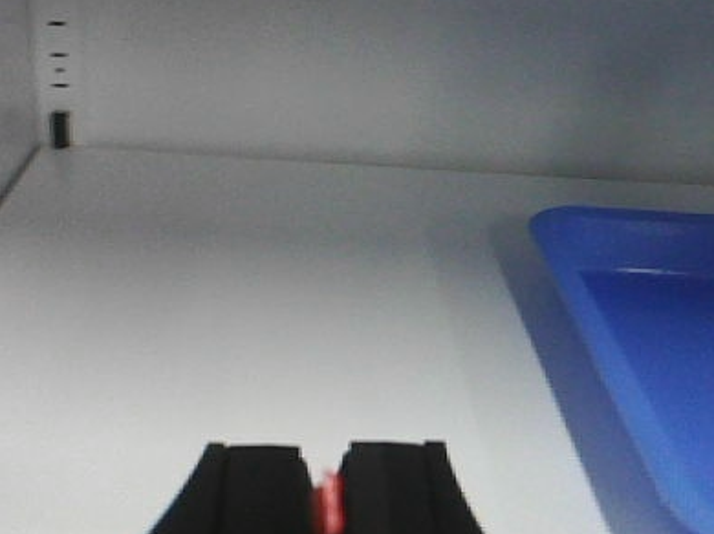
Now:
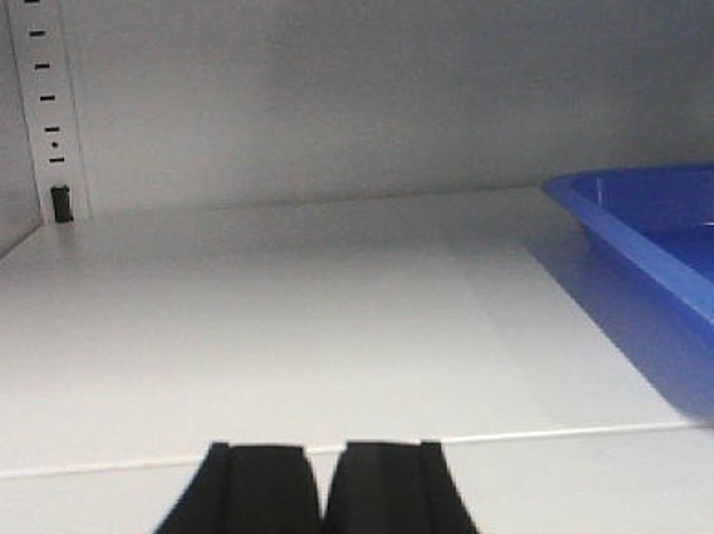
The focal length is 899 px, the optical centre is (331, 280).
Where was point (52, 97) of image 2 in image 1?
[61, 23]
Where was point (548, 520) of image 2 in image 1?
out of view
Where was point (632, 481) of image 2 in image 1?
out of view
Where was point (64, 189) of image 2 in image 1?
[65, 114]
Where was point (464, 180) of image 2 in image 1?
[451, 156]
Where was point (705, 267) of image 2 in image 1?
[655, 339]
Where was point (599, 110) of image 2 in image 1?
[590, 110]
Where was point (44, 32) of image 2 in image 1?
out of view
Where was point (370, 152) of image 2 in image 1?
[367, 118]
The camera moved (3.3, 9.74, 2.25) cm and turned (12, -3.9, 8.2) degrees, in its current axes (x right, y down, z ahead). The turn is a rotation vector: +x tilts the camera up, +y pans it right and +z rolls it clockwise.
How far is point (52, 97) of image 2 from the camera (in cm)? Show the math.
Same point in image 1: (61, 23)
Lens distortion: small
Corrected for the turn = (61, 23) rotated by (-12, 3.9, -8.2) degrees = (115, 254)
Parallax in y = 254 − 97 = 157 px
Pixels from centre = 254 − 280 = -26 px
Depth = (focal length × move down − pixels from centre × move ahead) / parallax = (899 × 9.74 − (-26) × 2.25) / 157 = (8756.26 − (-58.5)) / 157 = 8814.76 / 157 = 56.1 cm
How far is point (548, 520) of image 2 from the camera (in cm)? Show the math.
Same point in image 1: out of view, so can't triangulate
Estimated depth ≈ 21.4 cm
